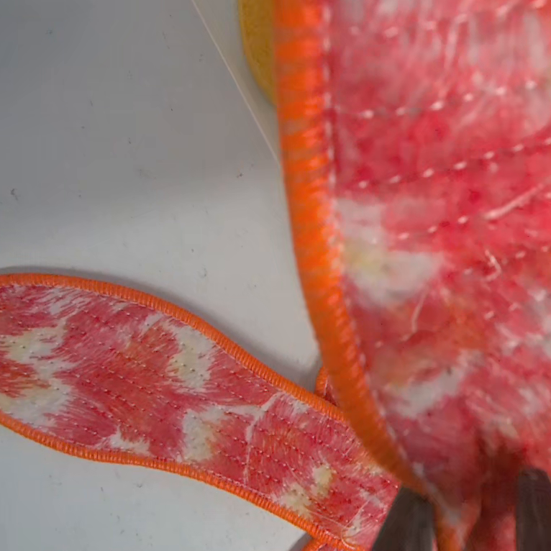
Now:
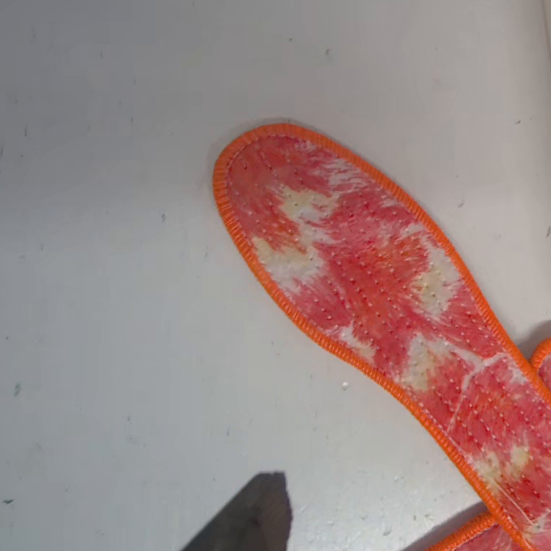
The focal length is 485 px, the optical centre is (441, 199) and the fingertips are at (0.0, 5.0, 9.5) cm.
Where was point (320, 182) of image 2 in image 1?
[41, 316]
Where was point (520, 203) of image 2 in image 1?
[267, 246]
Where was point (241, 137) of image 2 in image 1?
out of view
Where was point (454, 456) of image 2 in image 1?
[258, 501]
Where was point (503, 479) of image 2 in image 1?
[312, 501]
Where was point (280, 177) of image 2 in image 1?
out of view
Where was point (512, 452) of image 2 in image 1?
[313, 474]
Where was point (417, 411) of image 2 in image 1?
[208, 477]
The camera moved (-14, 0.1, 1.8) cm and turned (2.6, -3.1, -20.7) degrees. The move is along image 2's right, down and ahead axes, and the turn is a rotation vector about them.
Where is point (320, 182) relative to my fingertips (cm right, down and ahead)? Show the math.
Same point in image 1: (41, 316)
Lens distortion: small
With the camera's turn undone = (41, 316) rotated by (-2.6, 3.1, 20.7) degrees = (63, 194)
Disparity in x = 63 − 320 = -257 px
Pixels from centre = 63 − 441 = -378 px
Depth = (focal length × move right − pixels from centre × move ahead) / disparity = (485 × (-14) − (-378) × 1.8) / (-257) = (-6790 − (-680.4)) / (-257) = -6109.6 / (-257) = 23.8 cm
Right of the camera = (x − centre x) × depth / focal length = (320 − 441) × 23.8 / 485 = -5.9 cm
Down from the camera = (y − centre y) × depth / focal length = (182 − 199) × 23.8 / 485 = -0.8 cm
Offset = (right, down, depth) − fingertips = (-5.9, -0.8, 23.8) − (0.0, 5.0, 9.5) = (-5.9, -5.8, 14.3) cm
Between the fingers? no
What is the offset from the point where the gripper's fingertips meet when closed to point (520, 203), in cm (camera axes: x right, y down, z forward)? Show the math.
Same point in image 1: (267, 246)
Lens distortion: small
With the camera's turn undone = (267, 246) rotated by (-2.6, 3.1, 20.7) degrees = (286, 208)
Disparity in x = 286 − 520 = -234 px
Pixels from centre = 286 − 441 = -155 px
Depth = (focal length × move right − pixels from centre × move ahead) / disparity = (485 × (-14) − (-155) × 1.8) / (-234) = (-6790 − (-279)) / (-234) = -6511 / (-234) = 27.8 cm
Right of the camera = (x − centre x) × depth / focal length = (520 − 441) × 27.8 / 485 = 4.5 cm
Down from the camera = (y − centre y) × depth / focal length = (203 − 199) × 27.8 / 485 = 0.2 cm
Offset = (right, down, depth) − fingertips = (4.5, 0.2, 27.8) − (0.0, 5.0, 9.5) = (4.5, -4.8, 18.3) cm
Between the fingers? no
